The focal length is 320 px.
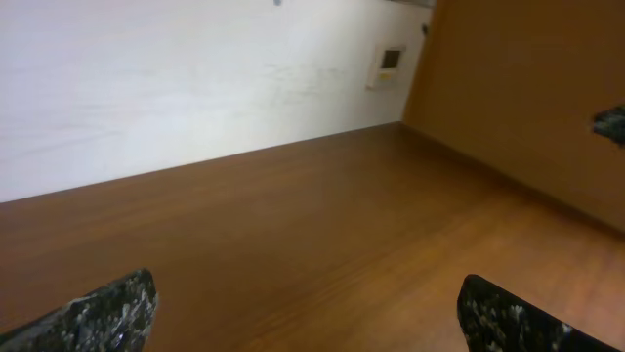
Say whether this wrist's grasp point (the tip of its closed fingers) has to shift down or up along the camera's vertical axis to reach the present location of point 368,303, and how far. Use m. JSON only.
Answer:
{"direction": "down", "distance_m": 0.148}

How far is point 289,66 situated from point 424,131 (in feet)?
1.916

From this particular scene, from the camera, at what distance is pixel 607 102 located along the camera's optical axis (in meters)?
0.728

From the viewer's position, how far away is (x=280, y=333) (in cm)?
39.4

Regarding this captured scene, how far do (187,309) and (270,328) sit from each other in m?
0.107

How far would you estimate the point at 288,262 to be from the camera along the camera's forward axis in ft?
1.625

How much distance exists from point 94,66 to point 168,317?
39.6 centimetres

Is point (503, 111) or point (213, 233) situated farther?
point (503, 111)

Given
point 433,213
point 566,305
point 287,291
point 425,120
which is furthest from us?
point 425,120

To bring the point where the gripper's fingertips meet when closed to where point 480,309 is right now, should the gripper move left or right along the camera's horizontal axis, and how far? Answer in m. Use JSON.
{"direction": "right", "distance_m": 0.047}

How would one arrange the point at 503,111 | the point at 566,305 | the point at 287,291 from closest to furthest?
the point at 287,291 < the point at 566,305 < the point at 503,111

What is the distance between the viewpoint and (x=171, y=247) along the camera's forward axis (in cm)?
48.0

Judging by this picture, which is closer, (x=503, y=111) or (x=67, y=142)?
(x=67, y=142)

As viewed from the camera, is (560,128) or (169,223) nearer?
(169,223)

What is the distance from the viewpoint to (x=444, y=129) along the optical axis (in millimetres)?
1041

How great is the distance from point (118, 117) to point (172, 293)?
1.076 ft

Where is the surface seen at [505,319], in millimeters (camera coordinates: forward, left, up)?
(76, -46, -34)

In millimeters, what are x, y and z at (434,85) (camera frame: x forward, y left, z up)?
(1039, -397, 301)

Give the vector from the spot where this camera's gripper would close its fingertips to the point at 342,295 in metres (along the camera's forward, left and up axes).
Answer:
(0.364, -0.043, -0.138)

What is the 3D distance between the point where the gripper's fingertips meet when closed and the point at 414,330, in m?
0.403

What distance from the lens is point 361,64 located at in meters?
0.875

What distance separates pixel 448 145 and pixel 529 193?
11.07 inches

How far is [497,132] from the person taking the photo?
0.921m

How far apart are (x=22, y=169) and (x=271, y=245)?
0.412 metres

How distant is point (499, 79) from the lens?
889 millimetres

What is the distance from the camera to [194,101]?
0.622 meters

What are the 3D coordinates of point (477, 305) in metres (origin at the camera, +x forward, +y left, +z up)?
(0.088, -0.046, -0.036)
